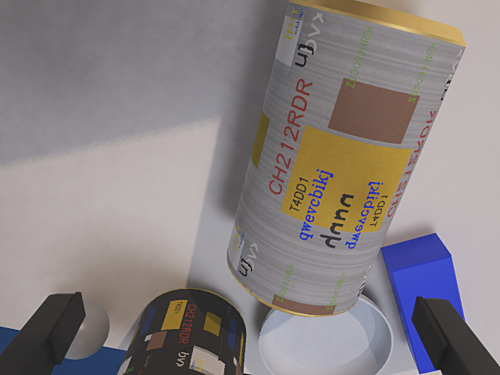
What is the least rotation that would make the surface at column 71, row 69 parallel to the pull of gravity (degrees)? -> 90 deg
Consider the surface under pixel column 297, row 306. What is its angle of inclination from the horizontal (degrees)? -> 2 deg
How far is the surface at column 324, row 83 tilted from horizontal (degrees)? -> 27 deg
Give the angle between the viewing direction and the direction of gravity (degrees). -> 24 deg
